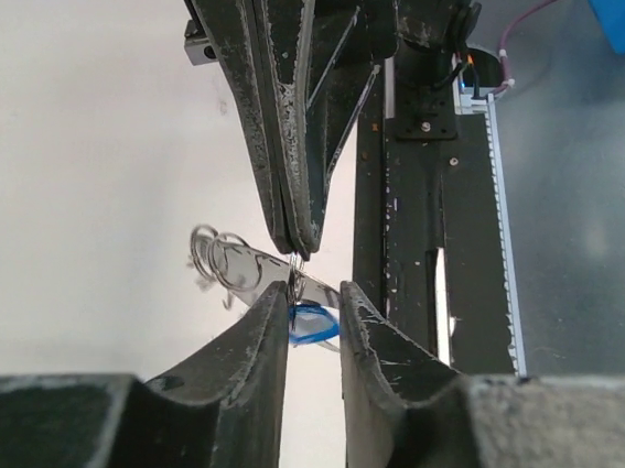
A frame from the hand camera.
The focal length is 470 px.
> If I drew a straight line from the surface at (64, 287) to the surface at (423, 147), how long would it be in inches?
16.9 inches
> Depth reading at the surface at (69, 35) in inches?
26.7 inches
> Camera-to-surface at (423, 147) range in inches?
21.5 inches
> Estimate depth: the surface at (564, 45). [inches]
23.4 inches
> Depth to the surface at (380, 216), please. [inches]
20.5 inches
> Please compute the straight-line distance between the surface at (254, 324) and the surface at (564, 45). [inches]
25.4 inches
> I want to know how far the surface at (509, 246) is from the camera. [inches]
19.2 inches
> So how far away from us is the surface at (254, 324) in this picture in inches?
4.2 inches
